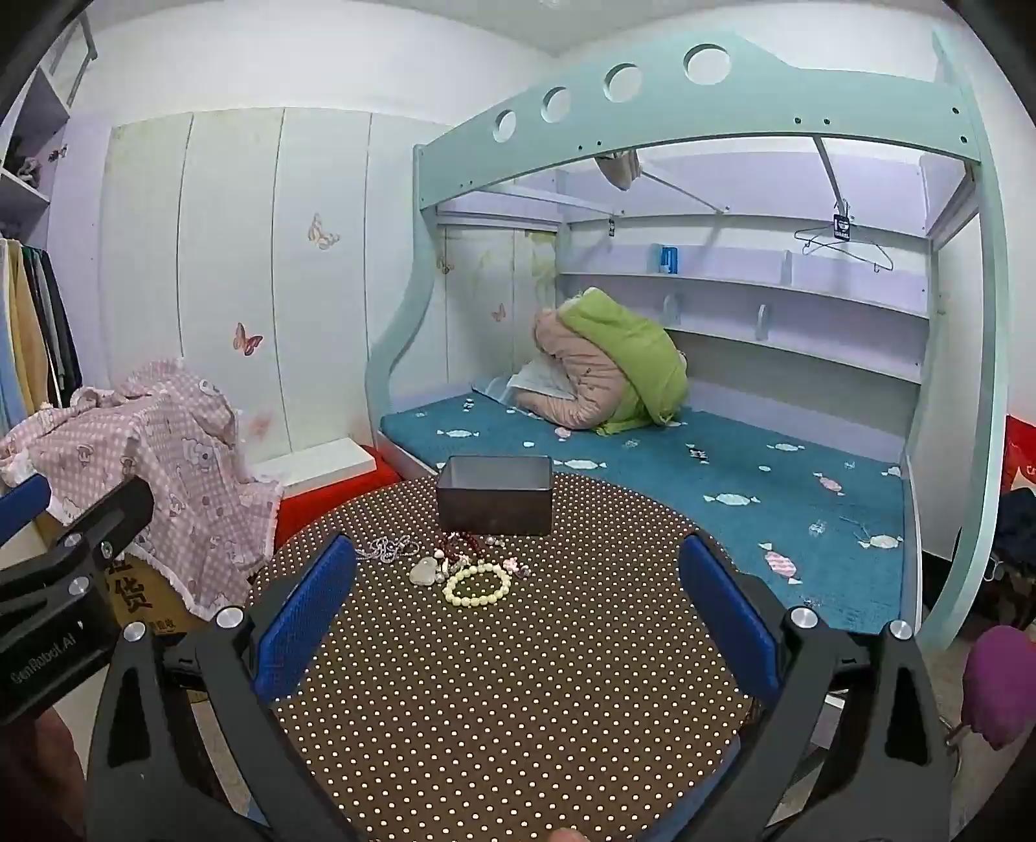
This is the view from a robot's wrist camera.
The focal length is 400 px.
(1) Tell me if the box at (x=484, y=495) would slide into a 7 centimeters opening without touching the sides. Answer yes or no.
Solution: no
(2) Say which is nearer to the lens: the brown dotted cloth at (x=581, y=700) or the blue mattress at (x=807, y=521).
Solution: brown dotted cloth
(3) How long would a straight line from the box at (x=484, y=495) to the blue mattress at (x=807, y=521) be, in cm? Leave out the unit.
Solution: 95.3
